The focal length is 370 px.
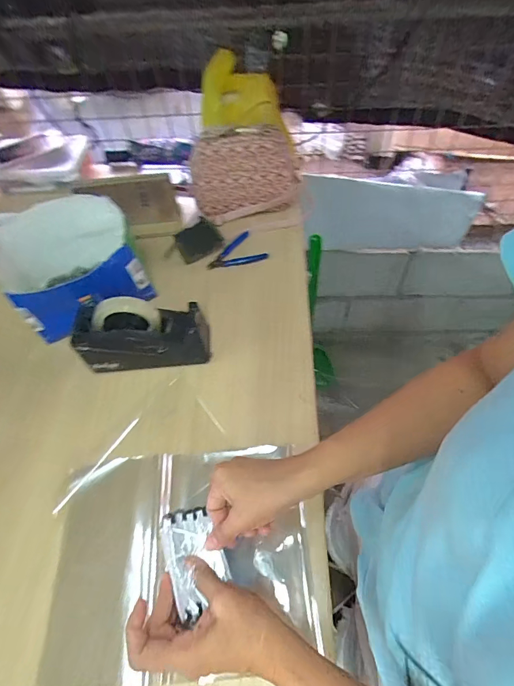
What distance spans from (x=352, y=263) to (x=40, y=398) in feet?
3.484

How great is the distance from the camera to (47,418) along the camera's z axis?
0.623 meters

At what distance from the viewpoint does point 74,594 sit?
19.22 inches

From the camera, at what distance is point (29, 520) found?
21.38 inches

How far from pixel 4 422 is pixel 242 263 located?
522 millimetres

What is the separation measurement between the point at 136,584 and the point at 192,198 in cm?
76.6

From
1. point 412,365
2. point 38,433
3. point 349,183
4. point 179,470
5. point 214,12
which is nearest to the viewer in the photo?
point 179,470

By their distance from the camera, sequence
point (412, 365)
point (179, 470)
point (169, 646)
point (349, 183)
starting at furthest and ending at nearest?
point (412, 365) > point (349, 183) > point (179, 470) > point (169, 646)

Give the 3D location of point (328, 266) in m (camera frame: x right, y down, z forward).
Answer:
(0.257, -0.278, 1.328)

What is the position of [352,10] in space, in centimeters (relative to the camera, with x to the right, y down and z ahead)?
(20.1, -69.7, 77.2)

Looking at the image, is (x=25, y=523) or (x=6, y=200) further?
(x=6, y=200)

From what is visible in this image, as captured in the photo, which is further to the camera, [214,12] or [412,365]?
[412,365]

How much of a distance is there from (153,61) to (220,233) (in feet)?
1.384

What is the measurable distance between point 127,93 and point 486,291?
1.382 metres

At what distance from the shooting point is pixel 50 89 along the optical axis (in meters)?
0.896

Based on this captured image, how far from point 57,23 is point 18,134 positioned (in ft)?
1.097

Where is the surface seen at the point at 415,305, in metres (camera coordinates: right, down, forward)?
(0.650, -0.152, 1.507)

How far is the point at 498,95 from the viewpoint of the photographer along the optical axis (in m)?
0.911

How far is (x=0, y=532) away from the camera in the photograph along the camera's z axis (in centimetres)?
53.5

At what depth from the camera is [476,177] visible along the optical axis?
111.9 cm

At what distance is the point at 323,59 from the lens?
80.7 cm

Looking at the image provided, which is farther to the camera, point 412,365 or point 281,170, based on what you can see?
point 412,365

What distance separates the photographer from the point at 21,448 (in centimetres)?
60.5
